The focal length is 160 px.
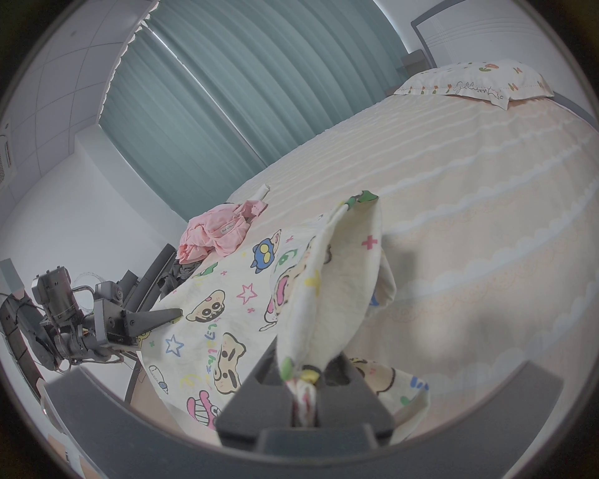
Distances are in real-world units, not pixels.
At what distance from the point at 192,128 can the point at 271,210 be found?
168.2 cm

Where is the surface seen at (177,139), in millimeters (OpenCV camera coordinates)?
(-1348, -1110, 1340)

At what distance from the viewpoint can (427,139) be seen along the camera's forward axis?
237 mm

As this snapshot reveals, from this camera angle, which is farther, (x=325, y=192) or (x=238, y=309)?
(x=325, y=192)

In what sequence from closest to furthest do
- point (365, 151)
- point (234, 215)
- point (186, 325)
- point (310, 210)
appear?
point (186, 325), point (310, 210), point (365, 151), point (234, 215)

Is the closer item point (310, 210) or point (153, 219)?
point (310, 210)

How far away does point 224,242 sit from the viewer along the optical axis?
41.9 cm

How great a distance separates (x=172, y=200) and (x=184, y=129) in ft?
3.500

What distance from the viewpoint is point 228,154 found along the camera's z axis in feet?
4.812

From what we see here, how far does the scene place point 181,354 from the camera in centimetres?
10.9

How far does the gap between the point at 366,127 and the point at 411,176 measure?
1.496 feet

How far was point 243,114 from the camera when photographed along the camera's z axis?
1190 mm

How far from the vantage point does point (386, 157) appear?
0.282 metres

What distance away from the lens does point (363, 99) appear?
101.2 cm

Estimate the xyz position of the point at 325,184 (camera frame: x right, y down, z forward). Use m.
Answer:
(0.060, -0.124, 0.351)

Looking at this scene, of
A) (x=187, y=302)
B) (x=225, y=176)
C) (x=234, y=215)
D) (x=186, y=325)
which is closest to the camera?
(x=186, y=325)

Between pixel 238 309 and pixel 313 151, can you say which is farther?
pixel 313 151

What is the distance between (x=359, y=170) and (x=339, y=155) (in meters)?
0.179

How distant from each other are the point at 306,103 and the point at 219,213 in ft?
4.176

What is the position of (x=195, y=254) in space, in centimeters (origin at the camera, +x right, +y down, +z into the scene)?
(-37.7, 5.2, 52.5)

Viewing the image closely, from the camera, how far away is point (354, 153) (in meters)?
0.387

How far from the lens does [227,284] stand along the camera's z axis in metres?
0.174

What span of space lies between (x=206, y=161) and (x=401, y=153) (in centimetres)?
189.9
